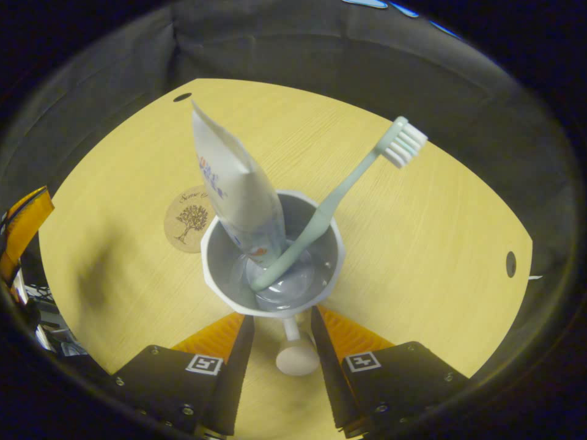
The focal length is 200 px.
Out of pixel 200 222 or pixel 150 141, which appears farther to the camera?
pixel 150 141

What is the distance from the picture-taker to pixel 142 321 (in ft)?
0.450

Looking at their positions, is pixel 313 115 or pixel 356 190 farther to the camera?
pixel 313 115

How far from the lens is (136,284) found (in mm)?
156

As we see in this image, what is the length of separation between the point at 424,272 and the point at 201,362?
21.9cm

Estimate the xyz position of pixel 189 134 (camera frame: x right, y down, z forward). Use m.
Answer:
(-0.161, -0.155, 0.252)

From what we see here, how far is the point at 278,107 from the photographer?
28.8 cm

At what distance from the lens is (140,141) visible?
25.3 cm

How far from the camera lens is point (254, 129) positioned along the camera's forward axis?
256 mm

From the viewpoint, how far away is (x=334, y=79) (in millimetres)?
357

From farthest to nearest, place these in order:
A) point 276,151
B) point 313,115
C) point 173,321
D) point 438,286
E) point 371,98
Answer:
point 371,98 → point 313,115 → point 276,151 → point 438,286 → point 173,321

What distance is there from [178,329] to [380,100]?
0.568 meters

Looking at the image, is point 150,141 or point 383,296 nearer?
point 383,296

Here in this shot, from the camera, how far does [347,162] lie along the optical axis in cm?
23.6

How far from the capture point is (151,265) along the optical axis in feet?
0.549

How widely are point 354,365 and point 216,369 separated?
0.194 ft

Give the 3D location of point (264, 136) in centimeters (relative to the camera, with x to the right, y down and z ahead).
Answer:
(-3.9, -13.2, 24.9)

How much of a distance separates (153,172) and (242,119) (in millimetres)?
163

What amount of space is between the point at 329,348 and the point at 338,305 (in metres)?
0.078

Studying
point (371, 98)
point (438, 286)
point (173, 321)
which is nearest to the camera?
point (173, 321)

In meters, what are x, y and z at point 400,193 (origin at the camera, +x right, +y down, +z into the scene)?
(0.133, -0.038, 0.217)

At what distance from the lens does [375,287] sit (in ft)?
0.550

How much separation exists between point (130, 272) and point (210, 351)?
0.553 ft
